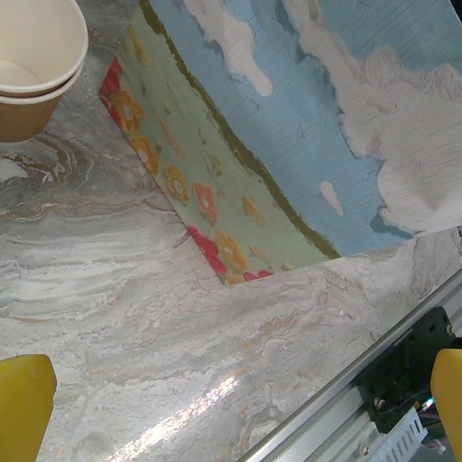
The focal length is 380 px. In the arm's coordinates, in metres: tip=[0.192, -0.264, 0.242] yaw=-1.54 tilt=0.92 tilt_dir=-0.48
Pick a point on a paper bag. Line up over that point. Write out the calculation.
Paper bag: pixel (338, 125)
Where the gripper would land: (73, 360)
Error right in the image ~ 0.073 m
Error up in the image ~ 0.112 m
Image right, in the arm's axes = (cos(yaw), sin(yaw)) = (cos(-1.54), sin(-1.54)) = (0.031, -1.000)
Image up, in the arm's axes = (-sin(yaw), cos(yaw)) = (1.000, 0.031)
Move = error right * image right + error up * image up = 0.073 * (0.031, -1.000) + 0.112 * (1.000, 0.031) = (0.114, -0.070) m
Goal = tip + move = (0.192, -0.264) + (0.114, -0.070) = (0.306, -0.334) m
Length of the move = sqrt(0.114**2 + (-0.070)**2) = 0.134 m
Already lined up (within 0.02 m)? 0.134 >= 0.02, so no
